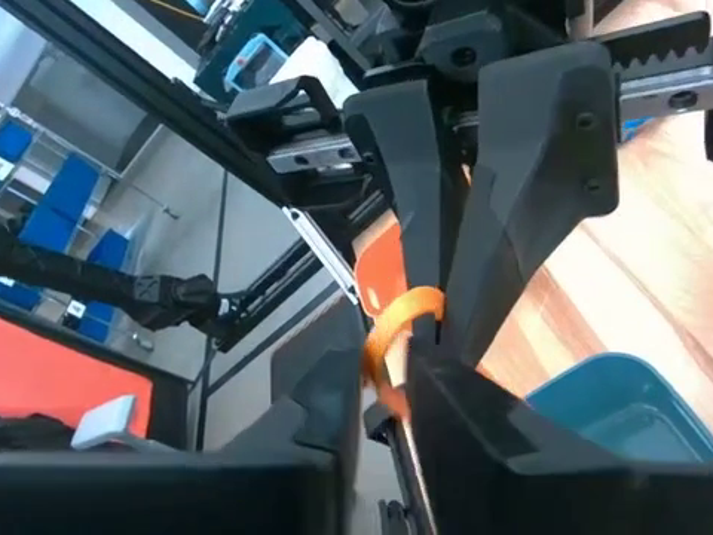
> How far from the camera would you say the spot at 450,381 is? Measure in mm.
around 81 millimeters
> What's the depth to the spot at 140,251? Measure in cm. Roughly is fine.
around 450 centimeters
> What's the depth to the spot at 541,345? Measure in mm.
around 390 millimeters
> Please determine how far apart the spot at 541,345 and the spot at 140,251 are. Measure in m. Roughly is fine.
around 4.68 meters
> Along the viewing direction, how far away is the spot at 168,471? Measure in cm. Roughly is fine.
around 3 centimeters
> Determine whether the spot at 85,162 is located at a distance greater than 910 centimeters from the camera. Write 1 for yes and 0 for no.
0
